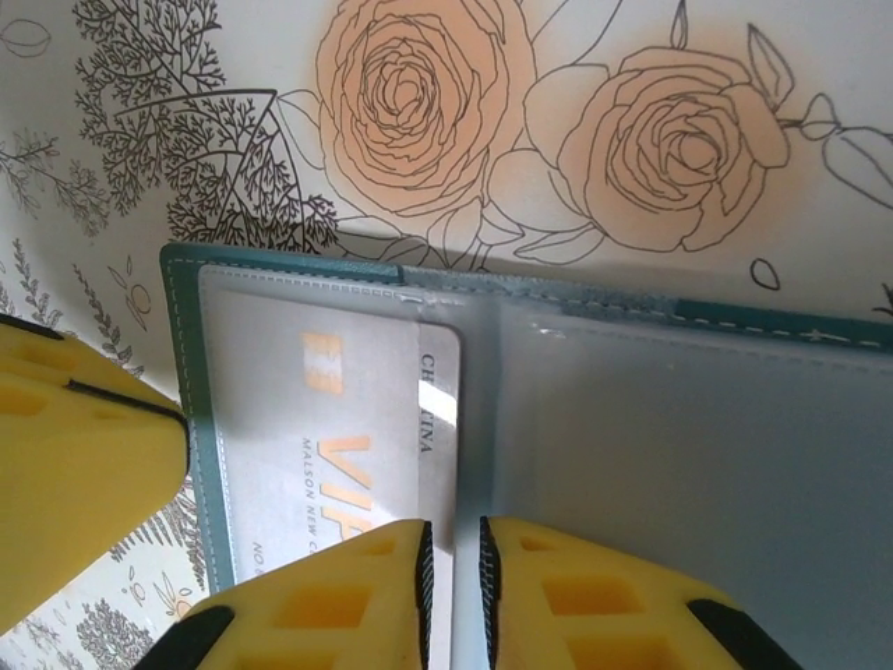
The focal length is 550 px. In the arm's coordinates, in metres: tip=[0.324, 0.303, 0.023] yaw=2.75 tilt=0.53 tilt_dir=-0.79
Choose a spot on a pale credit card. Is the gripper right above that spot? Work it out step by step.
Pale credit card: pixel (328, 447)
Where the gripper would land: (464, 534)
Gap right in the picture ~ -0.028 m
Gap up in the picture ~ 0.011 m
Picture right, in the arm's axes = (cos(yaw), sin(yaw)) = (cos(2.75), sin(2.75)) = (-0.924, 0.382)
Picture up, in the arm's axes = (-sin(yaw), cos(yaw)) = (-0.382, -0.924)
Move = gap right * picture right + gap up * picture up = -0.028 * (-0.924, 0.382) + 0.011 * (-0.382, -0.924) = (0.022, -0.021) m
Goal = tip + move = (0.324, 0.303) + (0.022, -0.021) = (0.346, 0.282) m
Length of the move = sqrt(0.022**2 + (-0.021)**2) = 0.030 m
Lined up (within 0.02 m)? 0.030 >= 0.02, so no
